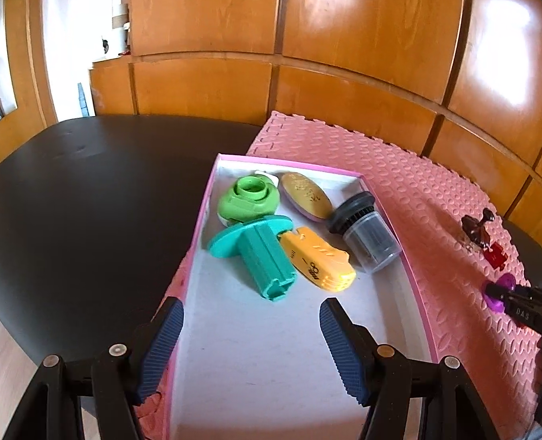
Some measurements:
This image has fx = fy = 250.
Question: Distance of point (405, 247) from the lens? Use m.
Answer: 0.272 m.

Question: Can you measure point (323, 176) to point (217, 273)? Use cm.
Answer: 18.5 cm.

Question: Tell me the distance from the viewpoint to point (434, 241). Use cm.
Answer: 29.0 cm.

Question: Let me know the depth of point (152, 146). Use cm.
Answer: 42.2 cm.

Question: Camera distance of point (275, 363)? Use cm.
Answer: 15.4 cm.

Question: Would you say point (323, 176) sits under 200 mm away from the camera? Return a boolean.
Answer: False

